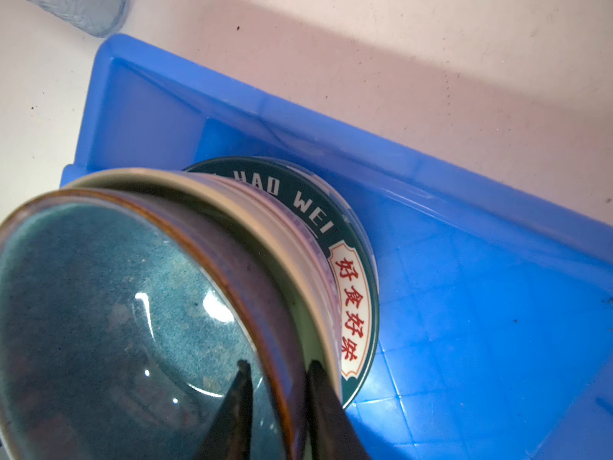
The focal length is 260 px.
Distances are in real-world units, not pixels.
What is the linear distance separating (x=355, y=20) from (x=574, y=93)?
5.80 inches

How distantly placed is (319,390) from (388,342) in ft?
0.504

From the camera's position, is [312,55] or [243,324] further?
[312,55]

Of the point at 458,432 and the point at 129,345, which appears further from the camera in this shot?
the point at 458,432

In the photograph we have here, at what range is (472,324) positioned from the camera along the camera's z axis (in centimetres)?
20.0

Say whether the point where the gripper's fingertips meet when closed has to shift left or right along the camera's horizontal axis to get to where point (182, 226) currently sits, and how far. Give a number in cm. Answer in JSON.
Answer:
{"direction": "left", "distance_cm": 2.6}

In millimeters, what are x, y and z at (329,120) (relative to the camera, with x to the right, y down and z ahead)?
(9, -45, 115)

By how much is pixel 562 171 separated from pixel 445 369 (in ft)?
0.490

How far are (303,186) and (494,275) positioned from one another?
147 mm

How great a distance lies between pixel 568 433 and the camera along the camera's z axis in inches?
7.42

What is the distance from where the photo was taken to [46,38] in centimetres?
25.4

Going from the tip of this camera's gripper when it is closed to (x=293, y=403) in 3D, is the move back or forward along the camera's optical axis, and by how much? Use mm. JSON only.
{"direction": "back", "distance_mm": 23}

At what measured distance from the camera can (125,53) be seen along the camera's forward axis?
0.431ft

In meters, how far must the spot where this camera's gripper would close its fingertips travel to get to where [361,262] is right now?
0.091

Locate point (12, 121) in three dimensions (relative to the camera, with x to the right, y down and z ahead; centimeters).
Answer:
(-35.8, -12.4, 27.5)

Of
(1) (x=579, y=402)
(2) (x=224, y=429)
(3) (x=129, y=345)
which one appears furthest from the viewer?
(1) (x=579, y=402)

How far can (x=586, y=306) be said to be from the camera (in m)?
0.186

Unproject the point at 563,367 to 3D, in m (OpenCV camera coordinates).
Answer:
(0.171, 0.086, 0.192)

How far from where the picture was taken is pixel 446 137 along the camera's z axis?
19.4 cm

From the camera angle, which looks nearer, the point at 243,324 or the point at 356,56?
the point at 243,324

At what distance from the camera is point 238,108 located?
123mm

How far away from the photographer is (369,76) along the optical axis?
19.9cm

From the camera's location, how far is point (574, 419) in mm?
189

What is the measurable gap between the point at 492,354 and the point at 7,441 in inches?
10.83

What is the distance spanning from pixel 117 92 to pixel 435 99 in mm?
211

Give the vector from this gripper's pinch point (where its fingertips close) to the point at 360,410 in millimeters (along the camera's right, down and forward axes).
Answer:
(55, 93, 129)

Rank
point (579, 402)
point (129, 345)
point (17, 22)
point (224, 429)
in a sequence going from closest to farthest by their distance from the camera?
1. point (224, 429)
2. point (129, 345)
3. point (579, 402)
4. point (17, 22)
